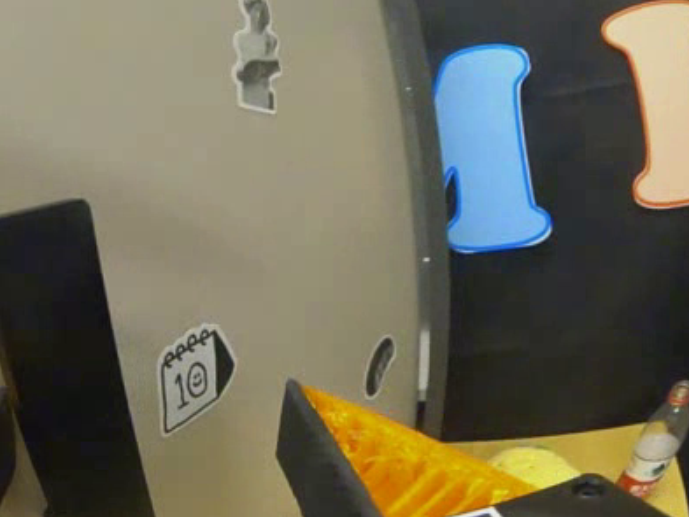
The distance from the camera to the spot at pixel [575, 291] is 82 cm.
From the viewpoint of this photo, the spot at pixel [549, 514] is 9 cm away.
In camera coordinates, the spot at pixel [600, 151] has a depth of 76 cm.
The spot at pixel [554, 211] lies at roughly 80 cm from the camera.
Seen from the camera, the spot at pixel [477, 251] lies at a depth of 83 cm.
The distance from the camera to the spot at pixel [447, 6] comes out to 75 cm.
